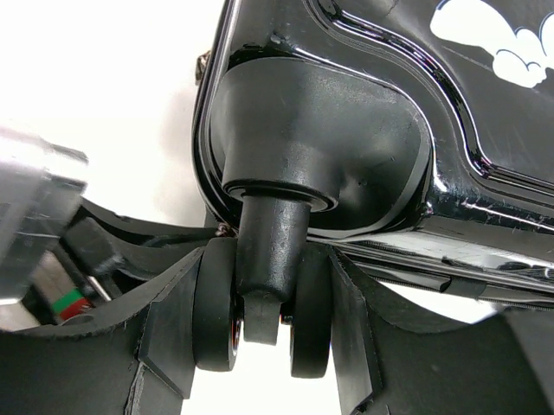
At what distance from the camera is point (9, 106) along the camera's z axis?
0.302 meters

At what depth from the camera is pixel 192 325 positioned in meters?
0.118

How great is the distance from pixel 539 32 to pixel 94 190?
332mm

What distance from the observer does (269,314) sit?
127mm

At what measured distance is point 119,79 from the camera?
0.329 metres

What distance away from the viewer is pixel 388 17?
13.4cm

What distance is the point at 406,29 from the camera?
0.445 ft

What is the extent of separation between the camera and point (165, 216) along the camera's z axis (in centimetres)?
32.2

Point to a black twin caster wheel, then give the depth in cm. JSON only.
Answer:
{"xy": [216, 306], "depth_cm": 12.2}

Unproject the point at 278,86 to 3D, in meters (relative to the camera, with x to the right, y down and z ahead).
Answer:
(0.000, -0.047, 0.131)

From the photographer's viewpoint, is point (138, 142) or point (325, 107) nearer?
point (325, 107)

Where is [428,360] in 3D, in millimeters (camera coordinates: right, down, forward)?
(22, 22, 49)

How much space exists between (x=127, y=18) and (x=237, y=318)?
335 mm

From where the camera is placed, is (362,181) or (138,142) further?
(138,142)

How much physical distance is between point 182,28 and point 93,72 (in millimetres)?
98

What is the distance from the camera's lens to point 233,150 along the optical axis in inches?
5.16

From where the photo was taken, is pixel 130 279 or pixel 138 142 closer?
pixel 130 279

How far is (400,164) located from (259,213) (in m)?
0.068
